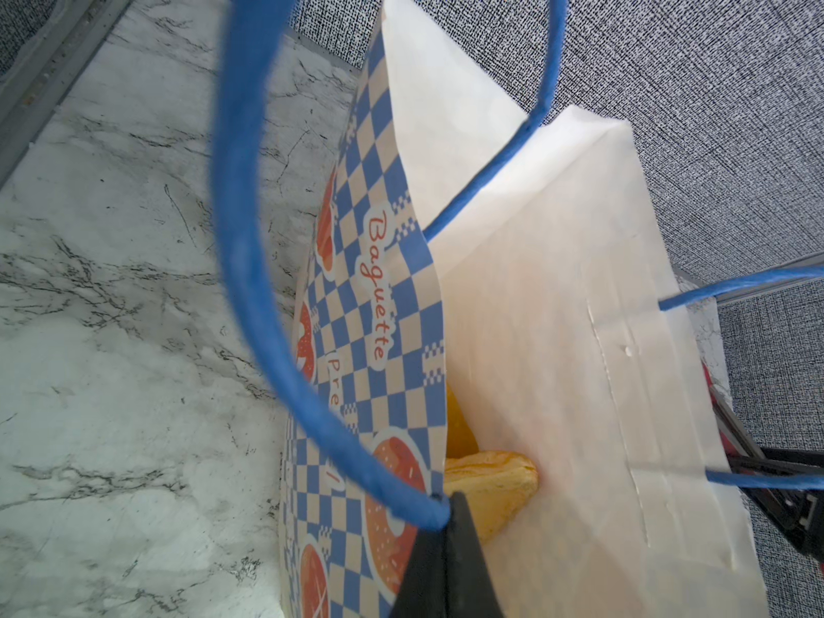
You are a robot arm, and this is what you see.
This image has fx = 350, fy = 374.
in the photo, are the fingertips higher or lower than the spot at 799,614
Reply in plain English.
In the photo, the fingertips appear higher than the spot at 799,614.
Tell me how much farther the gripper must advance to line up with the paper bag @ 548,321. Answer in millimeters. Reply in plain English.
Close to 123 mm.
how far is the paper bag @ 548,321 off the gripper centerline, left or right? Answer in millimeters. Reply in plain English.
70 mm to the right, more or less.
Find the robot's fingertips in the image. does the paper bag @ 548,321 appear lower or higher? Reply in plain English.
The paper bag @ 548,321 is higher in the image.
